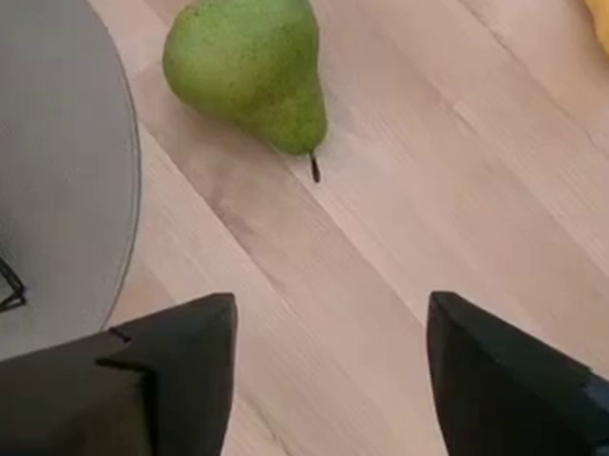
The spot at column 590, row 37 is at a depth of 373 mm.
The depth gap between the spot at column 174, row 66 and the farther spot at column 598, row 174 is 56 mm.
Seen from the camera, the spot at column 304, row 414 lies at a depth of 324 mm.
The scene depth at the spot at column 575, row 6 is 376 mm.
The spot at column 153, row 184 lies at roughly 342 mm from the camera.
The distance between the lens and the spot at column 31, row 333 is 324 mm.
The segment joining the spot at column 174, row 66 and the spot at column 304, row 414 has a length of 187 mm.
